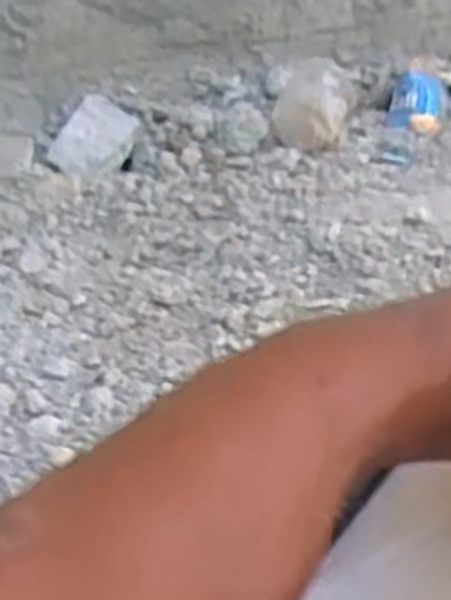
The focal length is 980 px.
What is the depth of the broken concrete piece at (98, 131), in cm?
102.7
